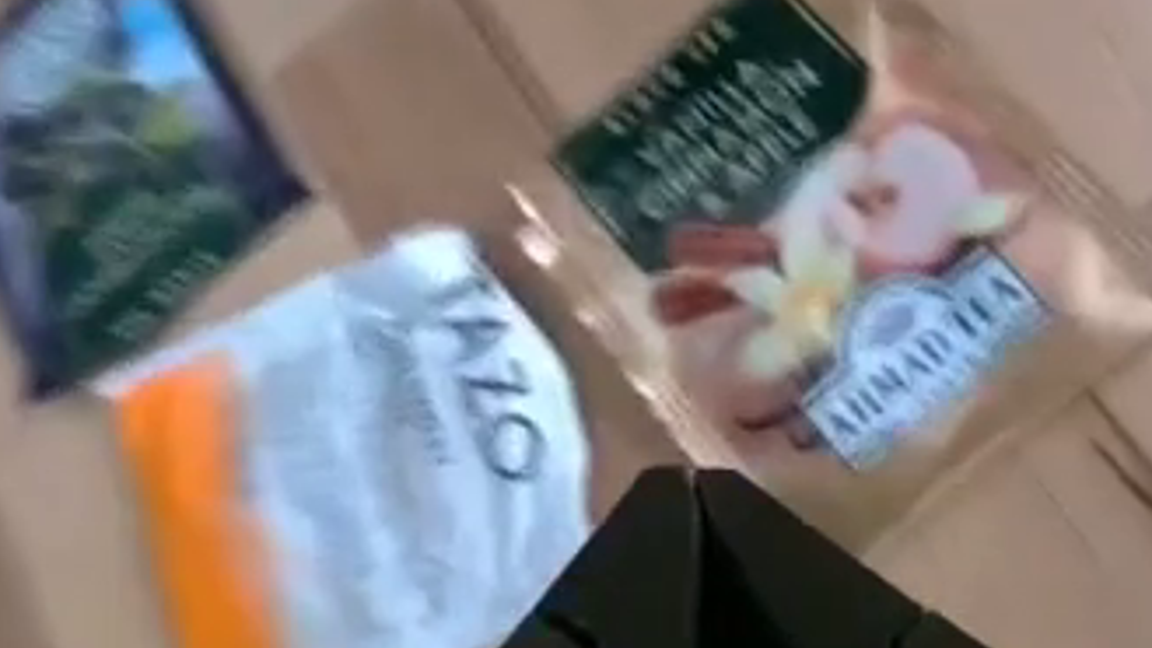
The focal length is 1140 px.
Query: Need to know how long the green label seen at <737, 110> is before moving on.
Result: 4.2 cm
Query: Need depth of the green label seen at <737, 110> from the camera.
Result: 16.6 cm
